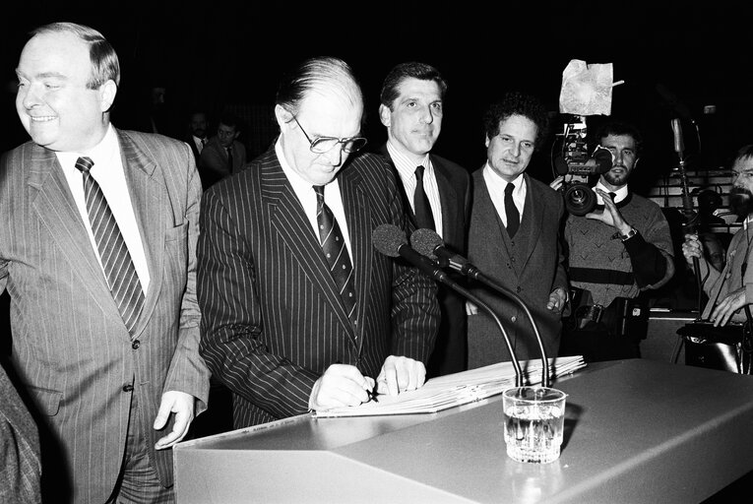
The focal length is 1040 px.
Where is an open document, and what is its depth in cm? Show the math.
Location: (459, 389)
Edges: (315, 416), (583, 361)
Size in the image = sqrt((583 - 315)^2 + (416 - 361)^2) = 274 px
Real size ≈ 44.9 cm
Distance = focal length * real size / size in the image = 1040 * 44.9 / 274 = 170.4 cm
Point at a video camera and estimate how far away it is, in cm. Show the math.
Location: (579, 165)
Edges: (575, 115), (583, 215)
Size in the image = sqrt((583 - 575)^2 + (215 - 115)^2) = 100 px
Real size ≈ 32.0 cm
Distance = focal length * real size / size in the image = 1040 * 32.0 / 100 = 332.8 cm
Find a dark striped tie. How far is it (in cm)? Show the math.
Location: (111, 248)
Edges: (82, 157), (131, 333)
Size in the image = sqrt((131 - 82)^2 + (333 - 157)^2) = 183 px
Real size ≈ 34.7 cm
Distance = focal length * real size / size in the image = 1040 * 34.7 / 183 = 197.2 cm
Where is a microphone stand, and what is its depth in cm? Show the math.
Location: (689, 222)
Edges: (679, 150), (699, 317)
Size in the image = sqrt((699 - 679)^2 + (317 - 150)^2) = 168 px
Real size ≈ 56.0 cm
Distance = focal length * real size / size in the image = 1040 * 56.0 / 168 = 346.7 cm
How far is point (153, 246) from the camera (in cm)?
202.3
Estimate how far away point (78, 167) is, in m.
1.999
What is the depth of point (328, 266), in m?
1.916
